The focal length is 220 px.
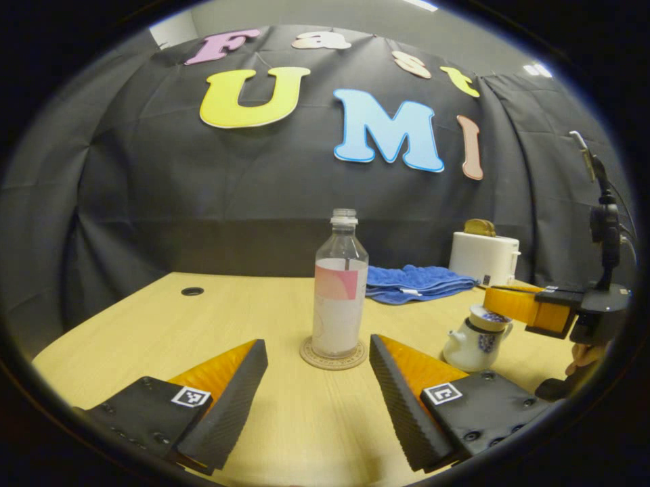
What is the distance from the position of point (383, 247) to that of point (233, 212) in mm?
435

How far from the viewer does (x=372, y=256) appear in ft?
2.02

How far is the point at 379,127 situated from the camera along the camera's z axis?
1.829ft

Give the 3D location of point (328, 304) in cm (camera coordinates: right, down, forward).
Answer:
(0.5, 7.7, 23.3)

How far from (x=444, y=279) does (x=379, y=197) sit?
0.32 meters

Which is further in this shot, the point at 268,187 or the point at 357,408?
the point at 268,187

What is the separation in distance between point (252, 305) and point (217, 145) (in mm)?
491

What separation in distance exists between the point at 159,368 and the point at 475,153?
1.11 m

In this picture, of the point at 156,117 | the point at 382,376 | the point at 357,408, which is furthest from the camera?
the point at 156,117

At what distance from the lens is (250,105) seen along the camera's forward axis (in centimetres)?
49.1

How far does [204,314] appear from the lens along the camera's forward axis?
0.34 metres

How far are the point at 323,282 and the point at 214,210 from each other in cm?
44.1

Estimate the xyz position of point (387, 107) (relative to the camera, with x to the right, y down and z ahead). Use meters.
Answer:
(0.212, -0.504, 0.556)

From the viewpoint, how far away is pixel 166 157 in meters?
0.47

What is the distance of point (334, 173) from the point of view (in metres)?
0.56

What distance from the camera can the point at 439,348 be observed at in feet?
0.86

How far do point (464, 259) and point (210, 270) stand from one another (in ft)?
2.56

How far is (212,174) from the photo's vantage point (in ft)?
1.66

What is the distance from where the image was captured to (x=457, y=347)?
0.20 meters

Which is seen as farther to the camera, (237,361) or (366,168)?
(366,168)

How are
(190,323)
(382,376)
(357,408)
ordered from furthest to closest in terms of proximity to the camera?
1. (190,323)
2. (357,408)
3. (382,376)

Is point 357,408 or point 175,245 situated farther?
point 175,245

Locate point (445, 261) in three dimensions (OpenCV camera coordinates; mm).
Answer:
(417, 68, 666)
